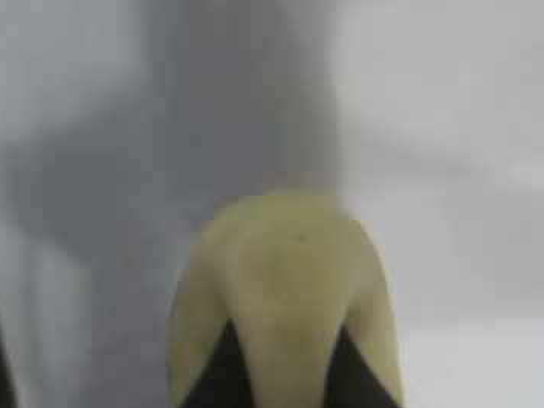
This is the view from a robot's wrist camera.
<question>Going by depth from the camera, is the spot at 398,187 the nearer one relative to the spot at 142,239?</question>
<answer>Yes</answer>
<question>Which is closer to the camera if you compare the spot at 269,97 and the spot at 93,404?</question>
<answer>The closer one is the spot at 269,97.</answer>
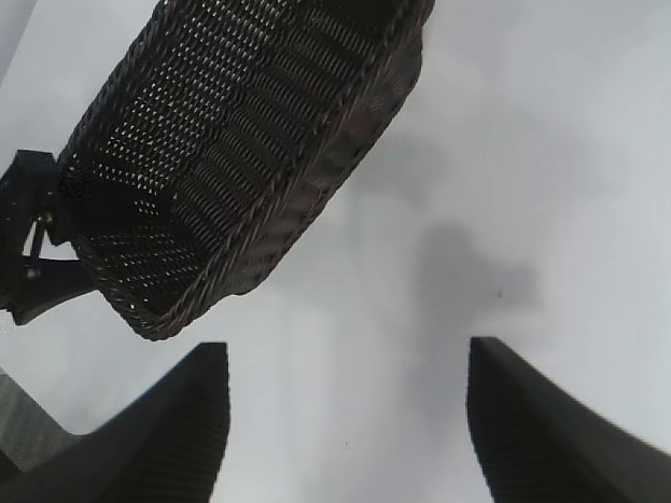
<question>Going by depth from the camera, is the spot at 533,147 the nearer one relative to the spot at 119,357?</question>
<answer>Yes</answer>
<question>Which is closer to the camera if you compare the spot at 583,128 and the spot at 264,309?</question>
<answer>The closer one is the spot at 583,128.</answer>
